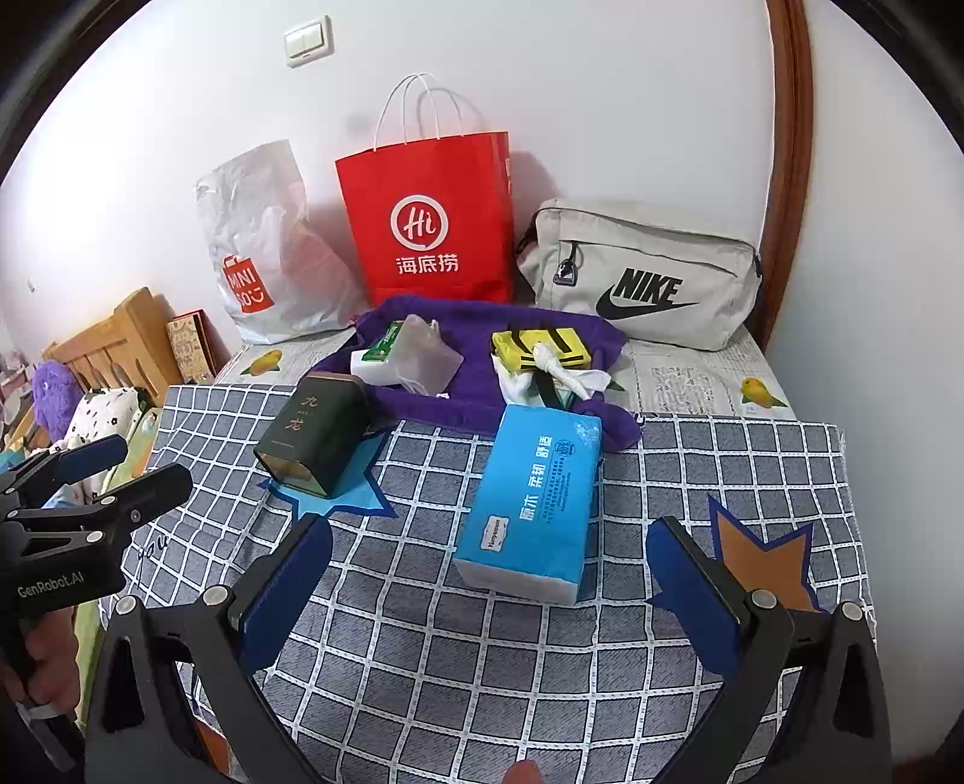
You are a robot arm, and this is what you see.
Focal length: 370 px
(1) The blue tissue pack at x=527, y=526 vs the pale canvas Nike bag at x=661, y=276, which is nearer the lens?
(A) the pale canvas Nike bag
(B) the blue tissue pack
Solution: (B) the blue tissue pack
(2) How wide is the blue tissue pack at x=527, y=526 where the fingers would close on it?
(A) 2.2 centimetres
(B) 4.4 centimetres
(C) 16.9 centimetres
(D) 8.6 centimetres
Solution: (D) 8.6 centimetres
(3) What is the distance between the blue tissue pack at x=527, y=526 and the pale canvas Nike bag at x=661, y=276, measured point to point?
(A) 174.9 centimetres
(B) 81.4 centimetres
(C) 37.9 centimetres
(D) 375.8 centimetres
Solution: (C) 37.9 centimetres
